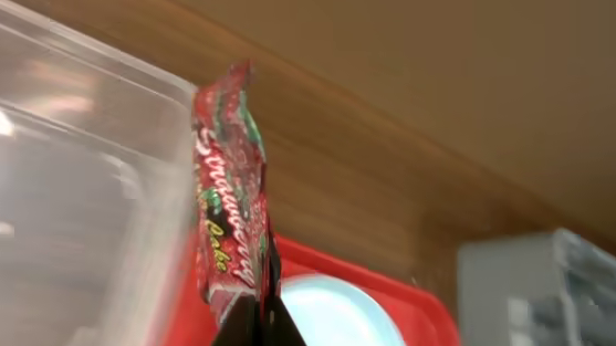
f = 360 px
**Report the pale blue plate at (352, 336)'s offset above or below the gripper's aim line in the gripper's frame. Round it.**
It's 0.18 meters down.

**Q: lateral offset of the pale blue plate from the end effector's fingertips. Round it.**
Should be 0.08 meters right.

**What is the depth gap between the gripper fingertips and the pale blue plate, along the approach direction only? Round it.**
I'd say 0.15 meters.

